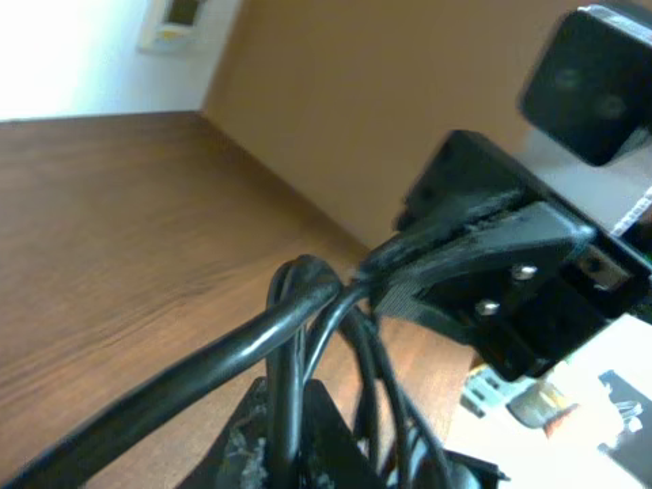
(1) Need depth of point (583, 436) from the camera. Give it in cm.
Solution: 246.6 cm
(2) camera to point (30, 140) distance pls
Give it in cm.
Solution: 65.2 cm
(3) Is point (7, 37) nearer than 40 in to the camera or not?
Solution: yep
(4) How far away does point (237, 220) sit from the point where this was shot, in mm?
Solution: 776 mm
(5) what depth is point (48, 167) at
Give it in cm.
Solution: 62.5 cm
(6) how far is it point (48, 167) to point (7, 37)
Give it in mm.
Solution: 182 mm
